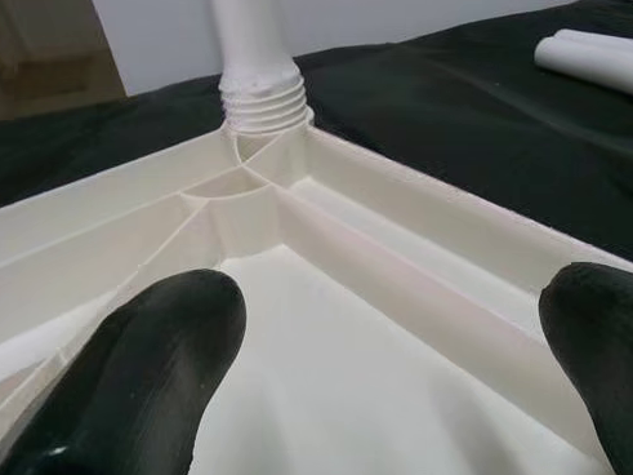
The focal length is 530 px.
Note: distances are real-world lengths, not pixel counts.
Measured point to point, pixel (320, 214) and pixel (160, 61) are 0.27 meters apart.
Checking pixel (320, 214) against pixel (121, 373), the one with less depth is pixel (121, 373).
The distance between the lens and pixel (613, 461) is 0.08 meters.
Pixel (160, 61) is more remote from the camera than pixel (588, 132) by 0.08 meters.
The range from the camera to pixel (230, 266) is 0.27 meters.
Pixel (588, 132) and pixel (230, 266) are 0.27 meters apart.
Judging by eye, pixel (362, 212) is 0.29 meters from the camera.
